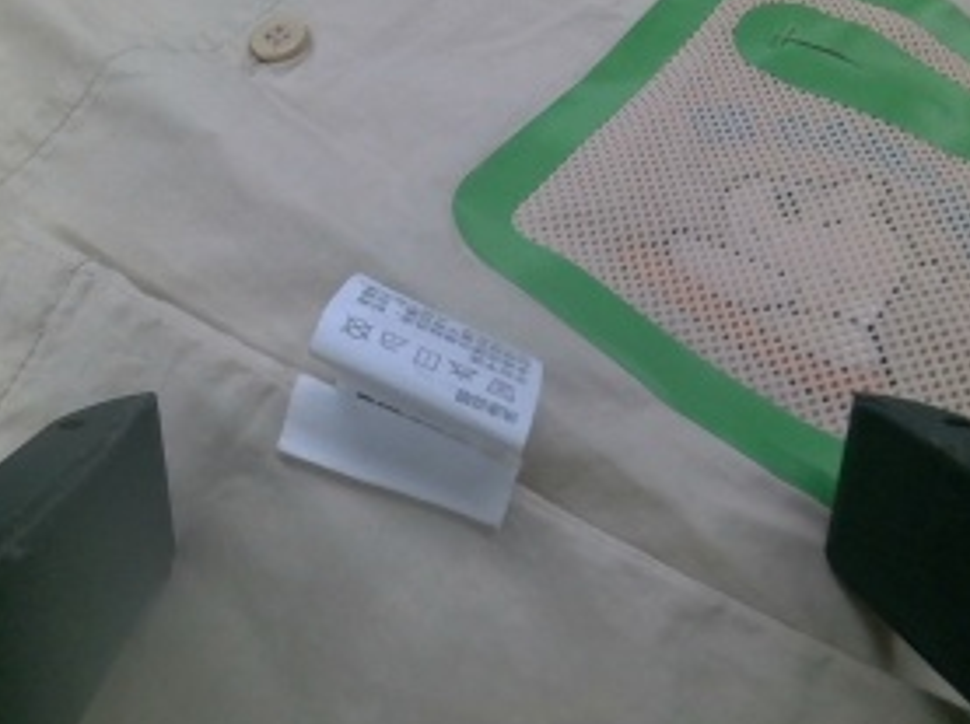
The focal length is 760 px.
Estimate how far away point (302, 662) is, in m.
0.088
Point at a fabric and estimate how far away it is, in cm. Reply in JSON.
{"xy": [621, 652], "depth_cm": 8.7}
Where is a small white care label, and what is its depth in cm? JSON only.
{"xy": [358, 428], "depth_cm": 10.0}
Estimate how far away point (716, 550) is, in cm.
9.3
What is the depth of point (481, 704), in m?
0.086
